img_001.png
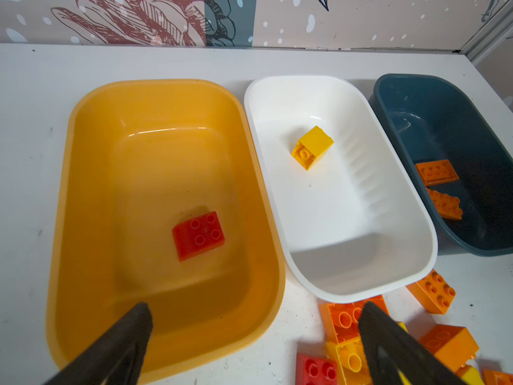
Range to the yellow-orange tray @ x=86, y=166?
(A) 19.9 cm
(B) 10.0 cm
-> A
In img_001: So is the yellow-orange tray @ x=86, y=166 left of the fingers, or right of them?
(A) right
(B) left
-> B
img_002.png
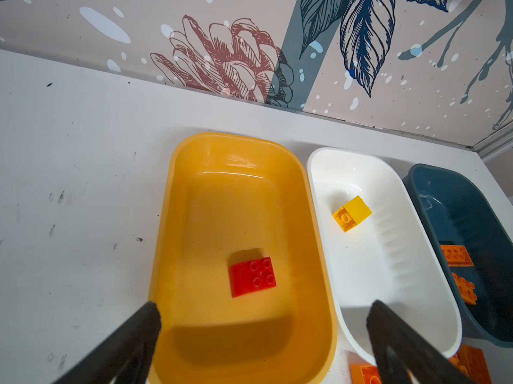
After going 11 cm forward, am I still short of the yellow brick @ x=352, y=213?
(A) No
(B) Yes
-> B
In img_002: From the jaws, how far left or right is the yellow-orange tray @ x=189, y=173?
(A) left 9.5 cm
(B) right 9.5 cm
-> A
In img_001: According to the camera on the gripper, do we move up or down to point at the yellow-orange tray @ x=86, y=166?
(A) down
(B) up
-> B
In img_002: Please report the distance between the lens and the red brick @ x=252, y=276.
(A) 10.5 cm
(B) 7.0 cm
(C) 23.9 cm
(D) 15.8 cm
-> C
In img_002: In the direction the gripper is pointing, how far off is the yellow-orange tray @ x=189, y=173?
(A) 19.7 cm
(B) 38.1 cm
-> A
